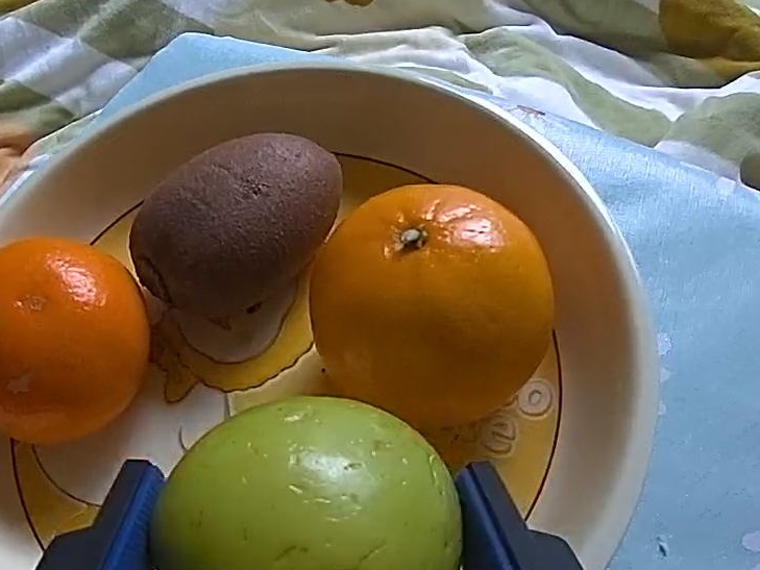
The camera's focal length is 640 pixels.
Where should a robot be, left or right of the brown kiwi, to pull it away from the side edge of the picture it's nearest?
Right.
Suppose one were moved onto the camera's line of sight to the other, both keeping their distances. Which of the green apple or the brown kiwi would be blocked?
The brown kiwi.
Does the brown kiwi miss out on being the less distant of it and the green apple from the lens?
Yes.
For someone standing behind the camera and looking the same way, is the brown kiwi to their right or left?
Left.
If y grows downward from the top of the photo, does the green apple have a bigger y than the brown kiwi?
Yes.
